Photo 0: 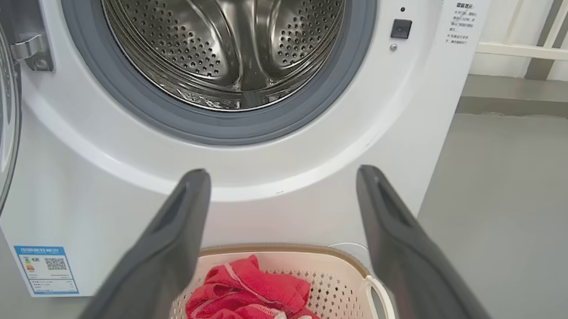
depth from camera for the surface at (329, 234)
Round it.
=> Close to 56 centimeters.
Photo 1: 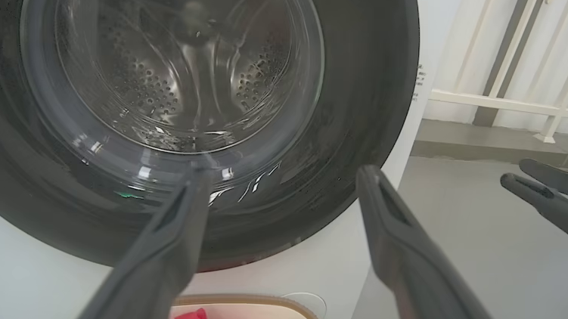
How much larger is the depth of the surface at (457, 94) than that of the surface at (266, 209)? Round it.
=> About 97 centimeters.
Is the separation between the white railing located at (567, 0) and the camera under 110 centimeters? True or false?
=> False
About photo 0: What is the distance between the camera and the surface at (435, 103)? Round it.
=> I'd say 44 centimeters.
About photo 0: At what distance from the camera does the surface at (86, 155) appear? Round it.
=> The depth is 47 centimeters.
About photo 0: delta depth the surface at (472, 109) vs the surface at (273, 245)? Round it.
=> Something like 78 centimeters.
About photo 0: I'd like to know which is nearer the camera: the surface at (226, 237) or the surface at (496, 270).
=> I'd say the surface at (226, 237).
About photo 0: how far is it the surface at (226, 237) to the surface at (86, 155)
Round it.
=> They're about 22 centimeters apart.
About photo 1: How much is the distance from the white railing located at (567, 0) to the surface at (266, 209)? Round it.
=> Close to 167 centimeters.
